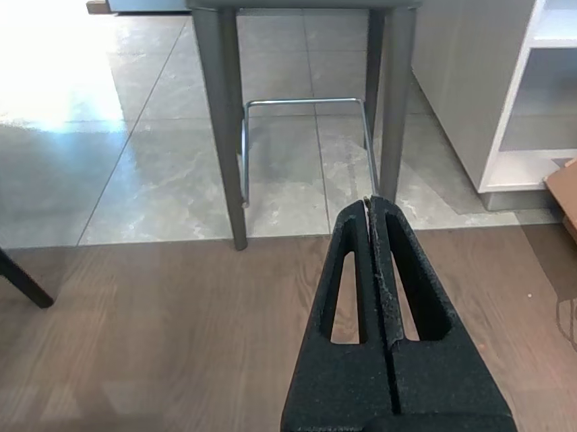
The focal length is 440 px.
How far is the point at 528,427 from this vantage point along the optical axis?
0.71m

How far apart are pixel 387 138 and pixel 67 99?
53.34 inches

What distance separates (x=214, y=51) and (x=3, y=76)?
1.52 m

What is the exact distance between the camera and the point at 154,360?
0.87 meters

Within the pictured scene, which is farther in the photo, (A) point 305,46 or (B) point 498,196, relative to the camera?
(A) point 305,46

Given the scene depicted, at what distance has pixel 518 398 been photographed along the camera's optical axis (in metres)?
0.75

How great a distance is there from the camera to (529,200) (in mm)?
1133

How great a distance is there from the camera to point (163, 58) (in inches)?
78.45

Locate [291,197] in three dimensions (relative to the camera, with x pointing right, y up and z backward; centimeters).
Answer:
(1.0, 5.2, -122.1)

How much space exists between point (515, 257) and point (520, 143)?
355 mm

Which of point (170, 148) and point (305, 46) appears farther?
point (305, 46)

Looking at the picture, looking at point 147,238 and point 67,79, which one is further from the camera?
point 67,79

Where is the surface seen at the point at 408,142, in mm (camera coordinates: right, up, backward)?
(395, 242, -1411)

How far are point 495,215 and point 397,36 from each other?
23.95 inches

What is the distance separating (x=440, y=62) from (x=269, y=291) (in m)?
0.86

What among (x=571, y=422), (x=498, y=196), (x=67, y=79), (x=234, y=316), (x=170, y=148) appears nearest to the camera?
(x=571, y=422)

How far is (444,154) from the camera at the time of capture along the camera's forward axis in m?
1.35

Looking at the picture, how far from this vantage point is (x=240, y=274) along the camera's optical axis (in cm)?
101.9

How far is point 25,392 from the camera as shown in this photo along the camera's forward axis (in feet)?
2.75

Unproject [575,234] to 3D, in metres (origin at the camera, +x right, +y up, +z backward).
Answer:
(0.715, -0.045, -1.010)

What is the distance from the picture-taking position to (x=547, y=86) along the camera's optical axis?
1.22m

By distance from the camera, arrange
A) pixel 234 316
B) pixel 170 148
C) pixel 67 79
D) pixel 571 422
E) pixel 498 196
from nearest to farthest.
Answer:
1. pixel 571 422
2. pixel 234 316
3. pixel 498 196
4. pixel 170 148
5. pixel 67 79

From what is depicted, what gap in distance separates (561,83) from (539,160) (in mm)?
311
